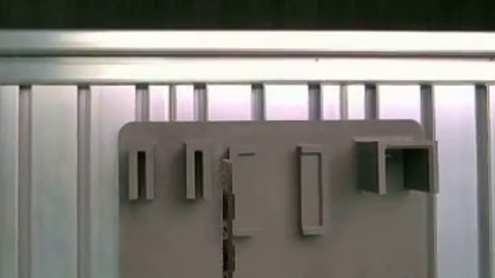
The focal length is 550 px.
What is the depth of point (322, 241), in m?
0.369
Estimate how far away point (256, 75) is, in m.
0.378
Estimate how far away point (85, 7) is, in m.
1.177
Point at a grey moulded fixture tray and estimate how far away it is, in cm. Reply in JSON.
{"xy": [332, 242], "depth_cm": 36.9}
